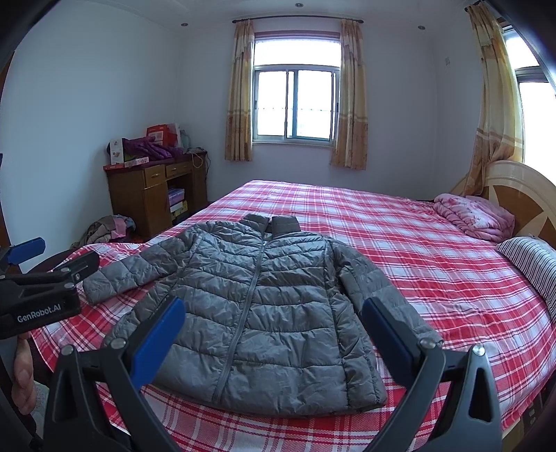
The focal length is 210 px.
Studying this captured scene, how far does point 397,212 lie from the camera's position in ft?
3.511

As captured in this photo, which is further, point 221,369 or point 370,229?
point 370,229

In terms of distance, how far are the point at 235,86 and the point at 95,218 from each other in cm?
203.3

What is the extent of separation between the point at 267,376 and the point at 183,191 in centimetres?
224.9

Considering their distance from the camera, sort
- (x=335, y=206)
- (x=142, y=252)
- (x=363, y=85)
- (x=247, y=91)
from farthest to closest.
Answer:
(x=247, y=91) > (x=363, y=85) > (x=335, y=206) > (x=142, y=252)

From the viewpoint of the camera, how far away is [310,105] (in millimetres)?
2067

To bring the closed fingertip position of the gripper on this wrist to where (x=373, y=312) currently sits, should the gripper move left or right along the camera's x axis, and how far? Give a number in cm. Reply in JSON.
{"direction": "right", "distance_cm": 5.1}

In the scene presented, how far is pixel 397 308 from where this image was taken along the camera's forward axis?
38.3cm

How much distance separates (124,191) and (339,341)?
2029 millimetres

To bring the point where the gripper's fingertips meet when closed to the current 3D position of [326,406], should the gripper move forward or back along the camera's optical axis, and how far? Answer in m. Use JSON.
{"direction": "forward", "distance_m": 0.079}

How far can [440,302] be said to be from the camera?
402 millimetres

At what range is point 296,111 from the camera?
212.3cm

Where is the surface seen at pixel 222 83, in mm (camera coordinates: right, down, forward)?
(-593, -1876, 2052)

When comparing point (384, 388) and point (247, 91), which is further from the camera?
point (247, 91)

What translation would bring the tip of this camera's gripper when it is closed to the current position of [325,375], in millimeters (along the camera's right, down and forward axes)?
(77, 162, 125)

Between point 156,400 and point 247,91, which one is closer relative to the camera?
point 156,400

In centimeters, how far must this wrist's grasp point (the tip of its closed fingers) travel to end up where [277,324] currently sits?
25.9

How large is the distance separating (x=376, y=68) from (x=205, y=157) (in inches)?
91.56

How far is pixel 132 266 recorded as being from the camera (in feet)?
1.590

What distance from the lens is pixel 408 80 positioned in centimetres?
153.4

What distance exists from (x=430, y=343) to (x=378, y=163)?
2445 mm

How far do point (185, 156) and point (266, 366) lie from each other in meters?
2.229

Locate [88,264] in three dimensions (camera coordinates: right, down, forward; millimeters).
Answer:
(-138, 20, 116)

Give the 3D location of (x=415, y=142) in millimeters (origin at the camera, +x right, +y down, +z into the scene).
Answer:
(1636, -1078, 1821)

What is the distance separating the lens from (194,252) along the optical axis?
0.515 m

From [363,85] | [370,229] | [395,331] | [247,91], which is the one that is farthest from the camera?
[247,91]

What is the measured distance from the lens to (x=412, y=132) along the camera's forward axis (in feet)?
5.869
